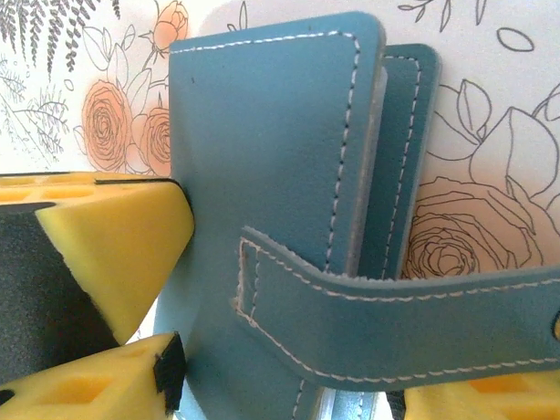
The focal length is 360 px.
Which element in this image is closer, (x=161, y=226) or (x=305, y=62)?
(x=305, y=62)

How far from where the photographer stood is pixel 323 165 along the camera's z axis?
0.061 meters

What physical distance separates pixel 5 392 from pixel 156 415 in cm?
2.8

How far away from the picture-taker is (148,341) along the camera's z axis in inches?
3.23

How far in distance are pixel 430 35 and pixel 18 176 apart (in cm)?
11.2

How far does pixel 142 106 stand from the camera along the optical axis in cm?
13.9

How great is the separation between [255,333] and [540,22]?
82 mm

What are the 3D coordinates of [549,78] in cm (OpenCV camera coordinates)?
(5.1, -2.5, 6.7)

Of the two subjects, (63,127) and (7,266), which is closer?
(7,266)

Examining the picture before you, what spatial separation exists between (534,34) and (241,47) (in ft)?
0.186

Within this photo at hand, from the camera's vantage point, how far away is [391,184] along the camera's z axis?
0.080 m

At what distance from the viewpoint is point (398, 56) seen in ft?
0.261

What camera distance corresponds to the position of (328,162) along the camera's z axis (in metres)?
0.060

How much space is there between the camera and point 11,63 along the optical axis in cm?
20.5

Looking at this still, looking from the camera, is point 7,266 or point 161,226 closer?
point 7,266

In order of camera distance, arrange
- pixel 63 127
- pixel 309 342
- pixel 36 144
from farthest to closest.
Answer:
pixel 36 144 > pixel 63 127 > pixel 309 342

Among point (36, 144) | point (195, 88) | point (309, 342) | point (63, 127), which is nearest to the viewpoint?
point (309, 342)

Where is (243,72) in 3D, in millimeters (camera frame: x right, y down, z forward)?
(-7, -28, 73)

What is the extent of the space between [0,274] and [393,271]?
0.262 feet

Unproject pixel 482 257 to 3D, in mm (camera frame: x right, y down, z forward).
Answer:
(44, 11, 78)

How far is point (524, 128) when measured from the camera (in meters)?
0.070

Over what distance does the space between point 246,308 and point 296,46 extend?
0.174 ft

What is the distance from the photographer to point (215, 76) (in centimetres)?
8.0
